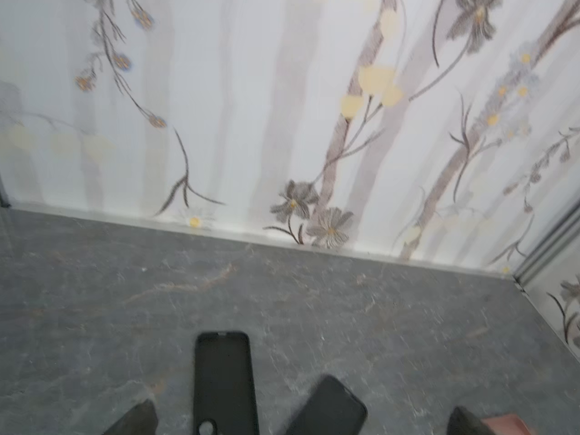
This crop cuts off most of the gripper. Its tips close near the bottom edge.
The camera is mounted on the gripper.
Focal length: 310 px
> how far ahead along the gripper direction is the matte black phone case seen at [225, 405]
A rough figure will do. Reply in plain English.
19 centimeters more.
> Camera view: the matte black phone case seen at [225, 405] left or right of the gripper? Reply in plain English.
Left!
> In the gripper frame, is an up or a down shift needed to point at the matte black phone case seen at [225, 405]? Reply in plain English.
You'd move down.
